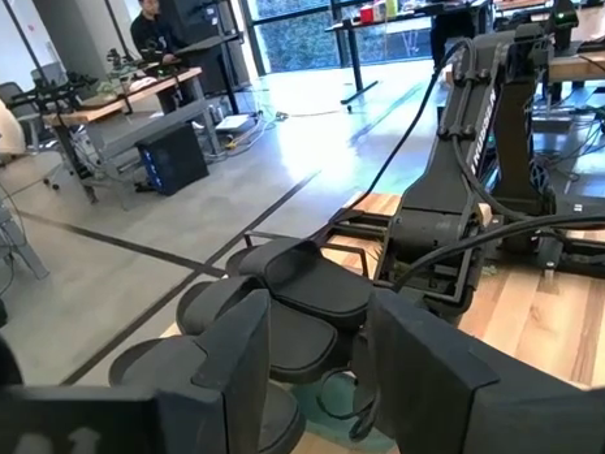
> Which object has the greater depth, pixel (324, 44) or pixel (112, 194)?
I'd go with pixel (324, 44).
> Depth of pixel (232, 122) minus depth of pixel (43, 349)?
The gap is 8 ft.
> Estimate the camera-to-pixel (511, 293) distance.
Approximately 2 ft.
